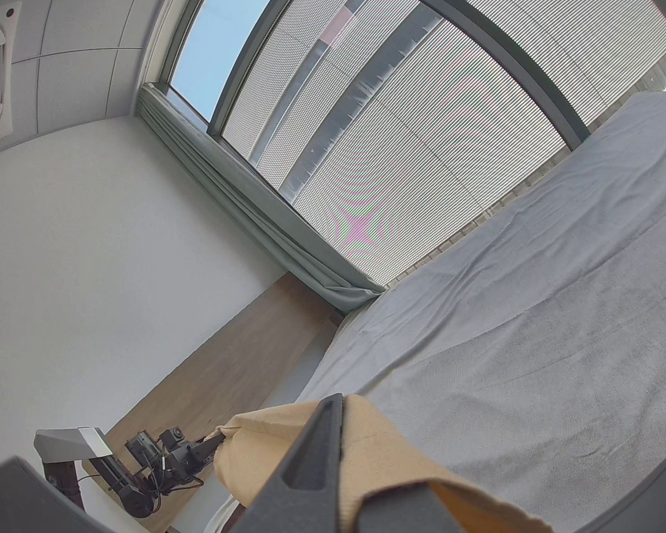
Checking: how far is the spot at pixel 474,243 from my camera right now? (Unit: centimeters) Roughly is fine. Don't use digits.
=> Eighty-four centimetres
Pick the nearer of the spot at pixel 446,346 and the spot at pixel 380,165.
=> The spot at pixel 446,346
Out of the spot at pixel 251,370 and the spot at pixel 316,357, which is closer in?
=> The spot at pixel 251,370
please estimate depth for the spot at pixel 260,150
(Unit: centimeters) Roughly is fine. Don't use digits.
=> One hundred forty-two centimetres
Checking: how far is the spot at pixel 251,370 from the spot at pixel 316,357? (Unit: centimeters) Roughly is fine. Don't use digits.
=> Thirty-eight centimetres
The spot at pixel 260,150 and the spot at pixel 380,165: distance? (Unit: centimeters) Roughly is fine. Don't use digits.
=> Seventy-nine centimetres
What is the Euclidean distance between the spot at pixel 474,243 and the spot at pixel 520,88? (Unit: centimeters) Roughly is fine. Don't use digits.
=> Seventy-seven centimetres
